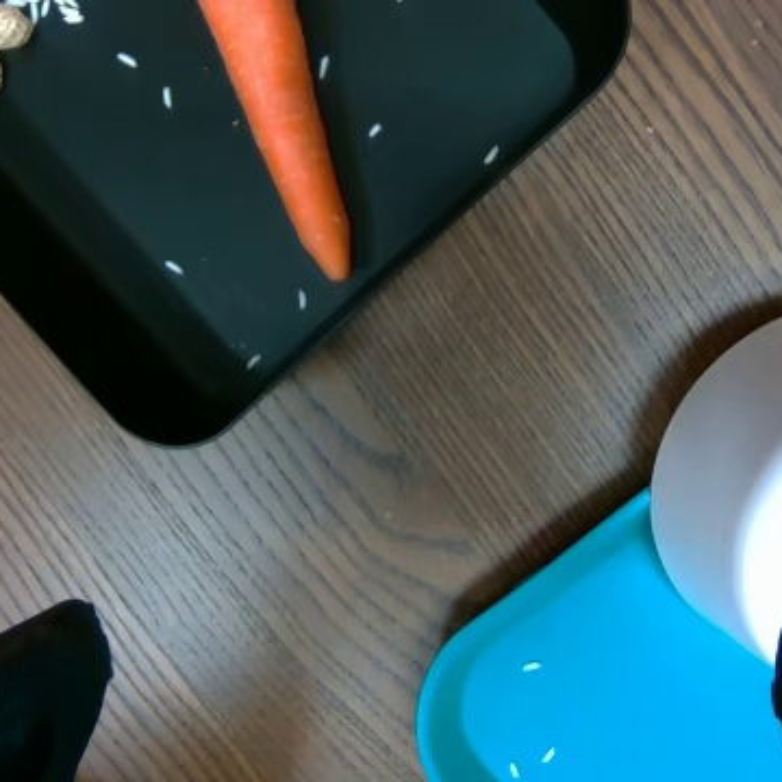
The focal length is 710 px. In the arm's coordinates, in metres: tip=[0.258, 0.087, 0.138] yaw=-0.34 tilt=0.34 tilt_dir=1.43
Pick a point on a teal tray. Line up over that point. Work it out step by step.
Teal tray: at (594, 683)
Going straight down, the gripper lands at: (471, 440)
Gap right in the picture: about 0.045 m
Gap up in the picture: about -0.084 m
Picture right, in the arm's axes = (cos(yaw), sin(yaw)) = (cos(-0.34), sin(-0.34)) = (0.943, -0.333)
Picture up, in the arm's axes = (-sin(yaw), cos(yaw)) = (0.333, 0.943)
Move = gap right * picture right + gap up * picture up = 0.045 * (0.943, -0.333) + (-0.084) * (0.333, 0.943) = (0.014, -0.094) m
Goal = tip + move = (0.258, 0.087) + (0.014, -0.094) = (0.272, -0.007) m
Distance to move = sqrt(0.014^2 + (-0.094)^2) = 0.095 m
Lined up before the move (within 0.02 m)? 0.095 >= 0.02, so no
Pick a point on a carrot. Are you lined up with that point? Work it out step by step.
Carrot: at (270, 101)
Going straight down, the gripper lands at: (471, 440)
Gap right in the picture: about -0.059 m
Gap up in the picture: about 0.104 m
Picture right, in the arm's axes = (cos(yaw), sin(yaw)) = (cos(-0.34), sin(-0.34)) = (0.943, -0.333)
Picture up, in the arm's axes = (-sin(yaw), cos(yaw)) = (0.333, 0.943)
Move = gap right * picture right + gap up * picture up = -0.059 * (0.943, -0.333) + 0.104 * (0.333, 0.943) = (-0.021, 0.118) m
Goal = tip + move = (0.258, 0.087) + (-0.021, 0.118) = (0.237, 0.205) m
Distance to move = sqrt((-0.021)^2 + 0.118^2) = 0.120 m
Lined up (within 0.02 m)? 0.120 >= 0.02, so no
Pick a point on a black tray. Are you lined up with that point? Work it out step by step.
Black tray: at (120, 183)
Going straight down, the gripper lands at: (471, 440)
Gap right in the picture: about -0.118 m
Gap up in the picture: about 0.085 m
Picture right, in the arm's axes = (cos(yaw), sin(yaw)) = (cos(-0.34), sin(-0.34)) = (0.943, -0.333)
Picture up, in the arm's axes = (-sin(yaw), cos(yaw)) = (0.333, 0.943)
Move = gap right * picture right + gap up * picture up = -0.118 * (0.943, -0.333) + 0.085 * (0.333, 0.943) = (-0.083, 0.119) m
Goal = tip + move = (0.258, 0.087) + (-0.083, 0.119) = (0.175, 0.206) m
Distance to move = sqrt((-0.083)^2 + 0.119^2) = 0.145 m
Lined up (within 0.02 m)? 0.145 >= 0.02, so no
